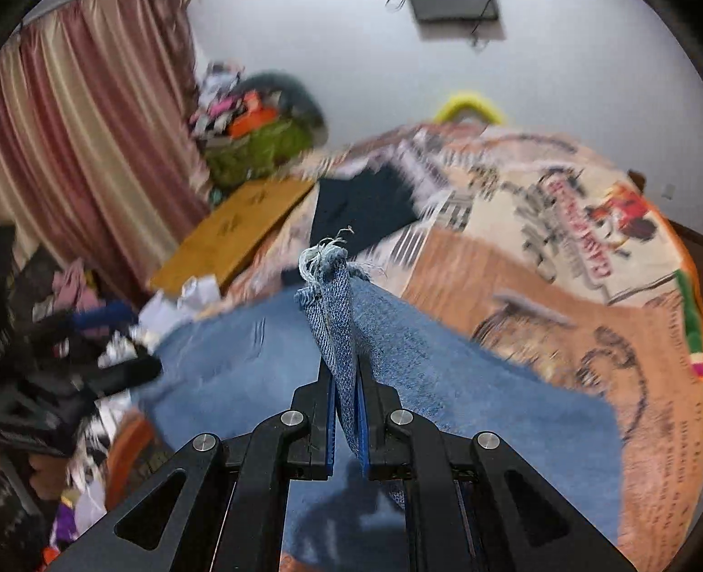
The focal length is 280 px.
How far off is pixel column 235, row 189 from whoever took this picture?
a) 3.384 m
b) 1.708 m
b
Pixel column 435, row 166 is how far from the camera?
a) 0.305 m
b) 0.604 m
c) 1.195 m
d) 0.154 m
b
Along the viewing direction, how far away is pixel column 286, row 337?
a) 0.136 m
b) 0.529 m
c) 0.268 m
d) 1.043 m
c
